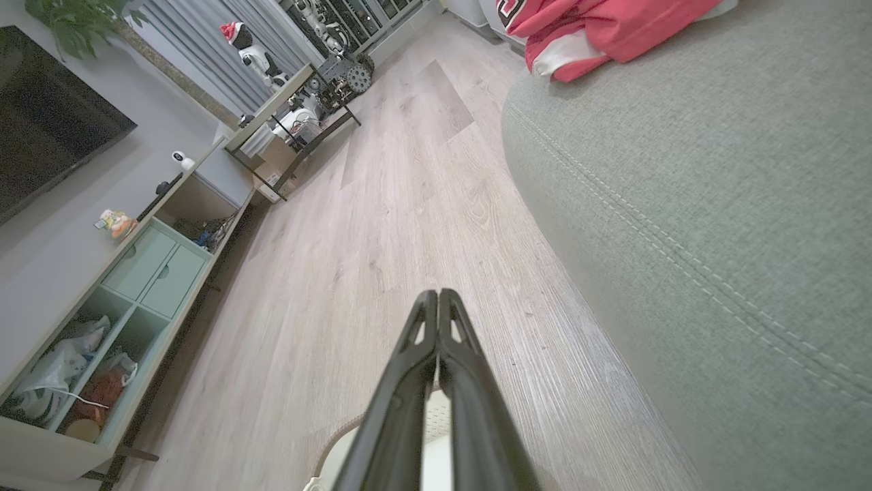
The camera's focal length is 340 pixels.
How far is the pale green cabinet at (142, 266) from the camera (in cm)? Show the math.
Physical size ≈ 13.4 cm
Edge pixels: (126, 254), (152, 274)
Size in pixels = √((152 − 126)² + (274 − 254)²) = 33 px
Depth = focal length × physical size / size in pixels = 340 × 13.4 / 33 = 138.1 cm
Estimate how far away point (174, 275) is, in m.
1.577
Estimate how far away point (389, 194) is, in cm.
136.3
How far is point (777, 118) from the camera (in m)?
0.186
